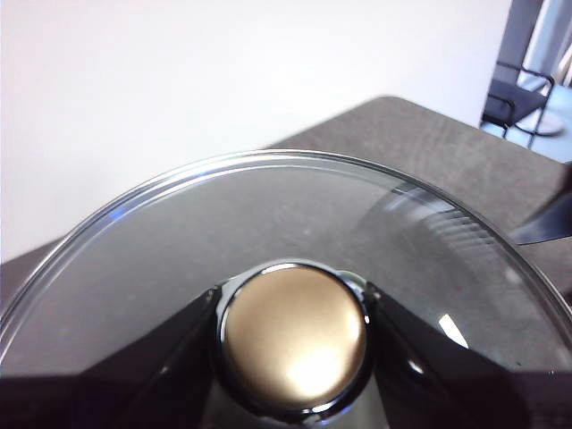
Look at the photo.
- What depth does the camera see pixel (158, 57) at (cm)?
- 68.4 cm
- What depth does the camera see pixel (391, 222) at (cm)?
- 19.4 cm
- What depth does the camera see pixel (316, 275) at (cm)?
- 11.0 cm
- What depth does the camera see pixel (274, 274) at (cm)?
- 11.1 cm
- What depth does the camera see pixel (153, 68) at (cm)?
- 68.8 cm
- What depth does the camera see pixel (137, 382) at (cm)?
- 7.5 cm
